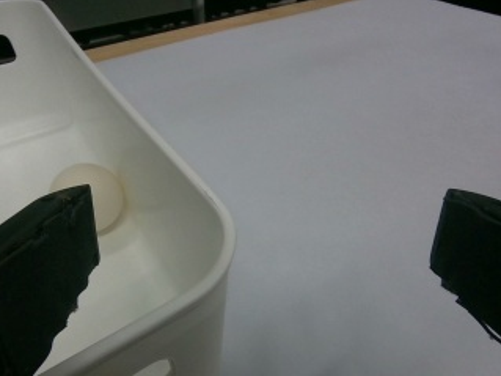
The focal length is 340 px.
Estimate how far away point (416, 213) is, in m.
0.22
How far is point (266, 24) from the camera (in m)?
0.49
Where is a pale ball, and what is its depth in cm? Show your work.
Position in the image: (106, 191)
Endpoints: (67, 168), (120, 215)
Span in the image = √((120 - 67)² + (215 - 168)²) = 71 px
Real span ≈ 4.1 cm
Distance from the camera = focal length · real span / span in the image = 340 · 4.1 / 71 = 19.6 cm
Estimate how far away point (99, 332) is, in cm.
16.3
